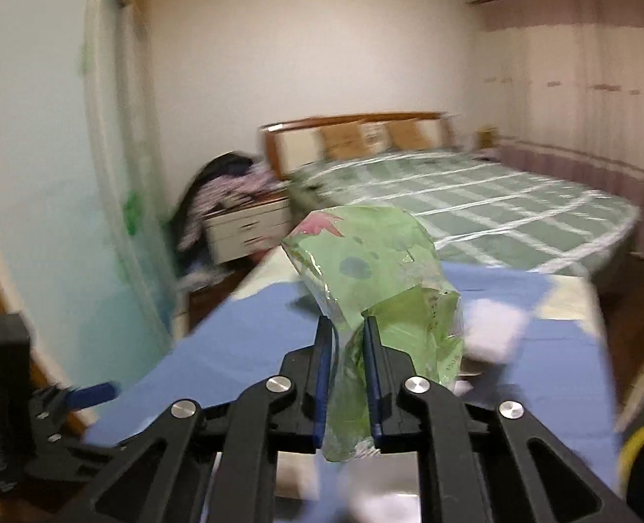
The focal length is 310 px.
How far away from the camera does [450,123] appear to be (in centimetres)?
291.2

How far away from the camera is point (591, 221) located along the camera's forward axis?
1.07 m

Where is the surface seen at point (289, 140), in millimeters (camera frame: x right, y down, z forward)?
(-284, -1002, 2400)

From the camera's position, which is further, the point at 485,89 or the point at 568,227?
the point at 485,89

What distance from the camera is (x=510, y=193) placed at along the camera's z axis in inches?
62.09

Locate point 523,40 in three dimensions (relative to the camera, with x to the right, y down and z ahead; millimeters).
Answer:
(2100, -2361, 2064)

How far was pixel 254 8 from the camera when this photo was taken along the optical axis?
189.2 centimetres

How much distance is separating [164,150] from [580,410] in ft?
8.91

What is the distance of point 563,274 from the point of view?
780 mm

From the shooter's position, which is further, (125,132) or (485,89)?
(485,89)

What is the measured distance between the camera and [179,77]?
1.95 meters

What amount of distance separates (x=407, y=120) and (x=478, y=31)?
172.7 centimetres

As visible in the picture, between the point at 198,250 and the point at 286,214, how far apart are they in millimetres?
735

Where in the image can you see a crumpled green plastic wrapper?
(383,274)

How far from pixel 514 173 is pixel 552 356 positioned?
7.449 ft

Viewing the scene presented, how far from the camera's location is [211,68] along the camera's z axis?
2016 millimetres

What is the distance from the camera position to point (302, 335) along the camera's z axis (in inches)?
17.44

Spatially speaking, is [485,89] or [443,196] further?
[485,89]
